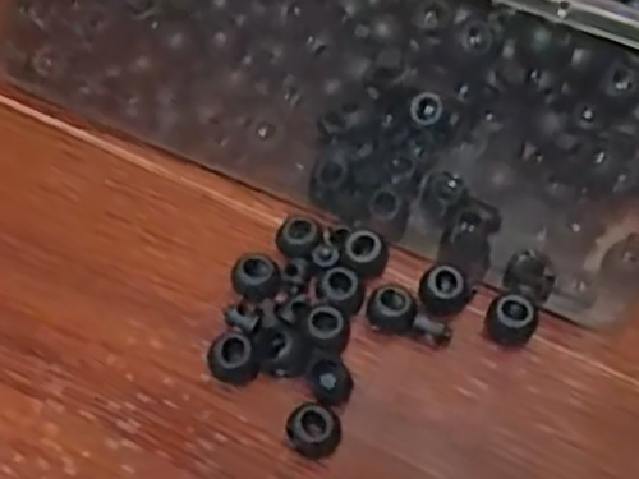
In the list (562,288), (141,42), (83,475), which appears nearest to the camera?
(83,475)

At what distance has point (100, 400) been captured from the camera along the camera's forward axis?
1.006 feet

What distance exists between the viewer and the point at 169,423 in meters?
0.30

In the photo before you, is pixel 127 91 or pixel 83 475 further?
pixel 127 91

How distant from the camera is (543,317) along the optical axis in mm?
324

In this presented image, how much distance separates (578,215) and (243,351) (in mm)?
122

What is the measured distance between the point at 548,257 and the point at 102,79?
17.0cm

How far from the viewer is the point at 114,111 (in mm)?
357

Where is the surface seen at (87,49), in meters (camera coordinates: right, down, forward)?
(-0.086, -0.070, 0.364)

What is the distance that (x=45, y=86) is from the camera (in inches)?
14.24

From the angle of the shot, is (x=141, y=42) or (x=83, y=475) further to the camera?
(x=141, y=42)

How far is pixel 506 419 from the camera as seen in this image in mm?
309

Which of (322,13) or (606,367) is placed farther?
(322,13)

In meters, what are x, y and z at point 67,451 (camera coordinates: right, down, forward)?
(-0.075, 0.063, 0.296)

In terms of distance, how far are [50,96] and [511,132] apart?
0.17 meters

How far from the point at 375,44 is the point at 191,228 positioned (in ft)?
0.30

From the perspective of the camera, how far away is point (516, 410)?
1.020 ft

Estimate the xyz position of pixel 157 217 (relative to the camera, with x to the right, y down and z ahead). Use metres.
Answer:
(-0.056, -0.008, 0.341)

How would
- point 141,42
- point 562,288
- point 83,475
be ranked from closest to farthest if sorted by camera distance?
point 83,475 < point 562,288 < point 141,42

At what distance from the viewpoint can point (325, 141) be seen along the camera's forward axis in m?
0.34

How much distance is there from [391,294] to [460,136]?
0.211 feet

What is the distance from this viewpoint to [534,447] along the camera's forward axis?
30.5 centimetres

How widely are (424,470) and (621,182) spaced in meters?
0.12
